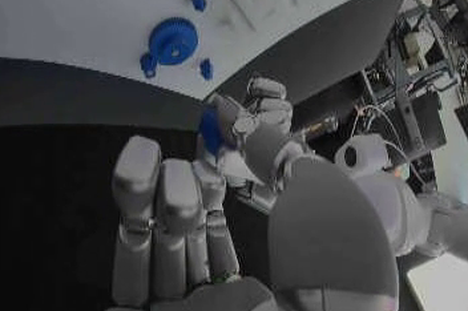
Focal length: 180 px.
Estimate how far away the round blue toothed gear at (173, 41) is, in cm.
18.0
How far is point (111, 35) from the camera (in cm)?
13.9
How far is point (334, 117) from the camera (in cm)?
137.4
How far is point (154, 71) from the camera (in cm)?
20.1
